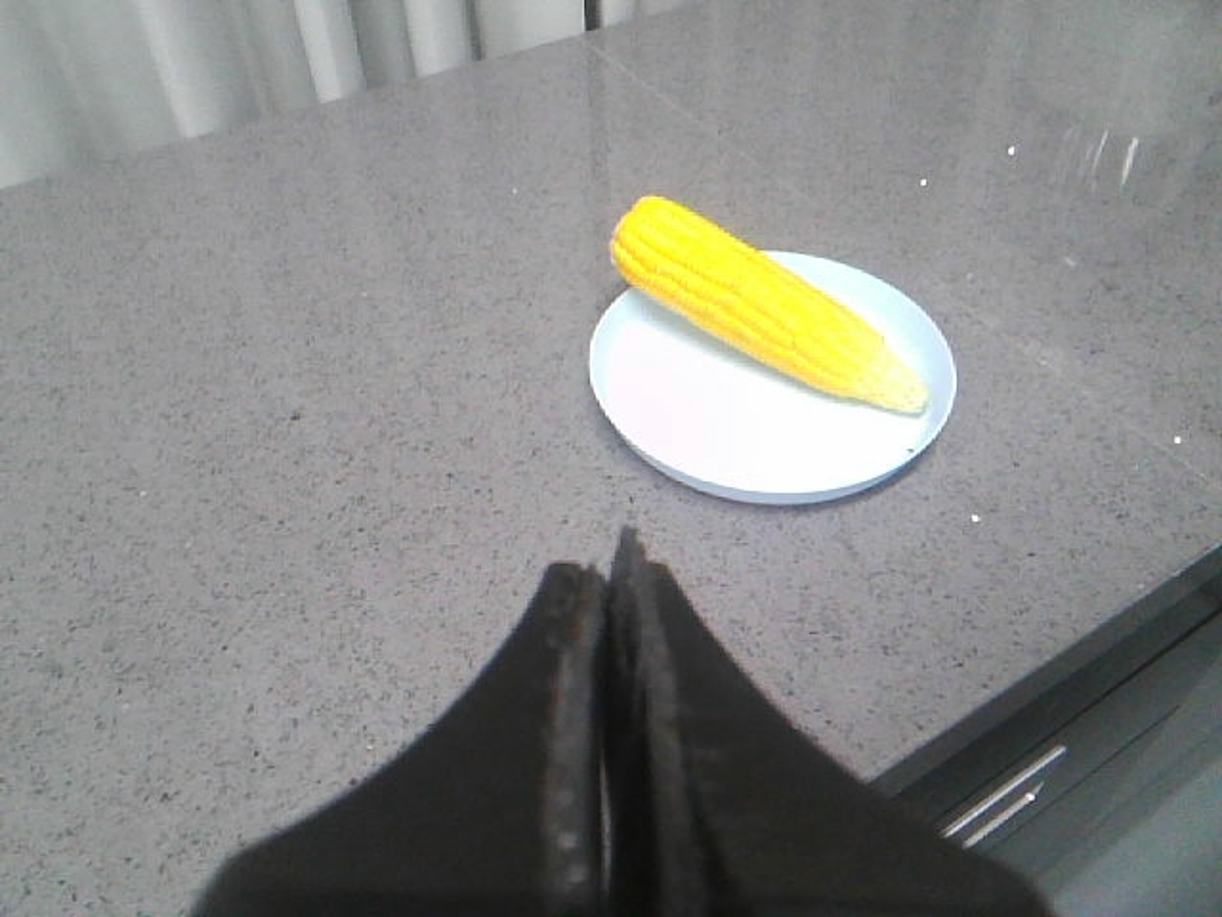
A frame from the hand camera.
the plate depth (from camera): 463 millimetres
breadth of the corn: 45 millimetres
distance the corn at 673,253 to the plate at 715,419: 88 millimetres
